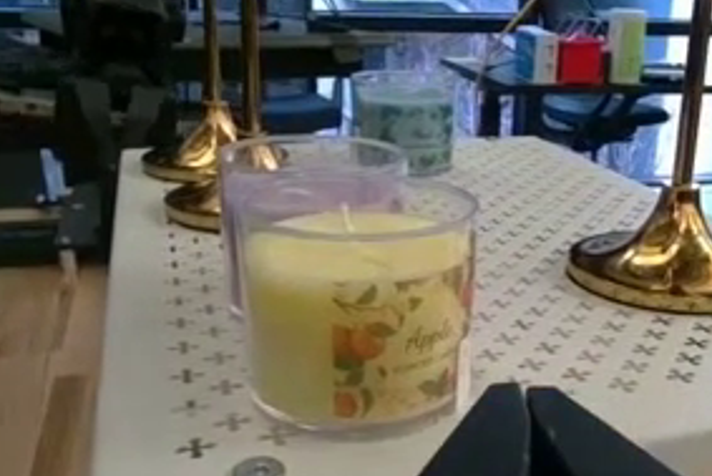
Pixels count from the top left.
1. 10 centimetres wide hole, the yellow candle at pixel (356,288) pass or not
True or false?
True
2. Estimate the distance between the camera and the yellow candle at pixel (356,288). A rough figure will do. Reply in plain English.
From the viewpoint of this photo, the yellow candle at pixel (356,288) is 16 centimetres away.
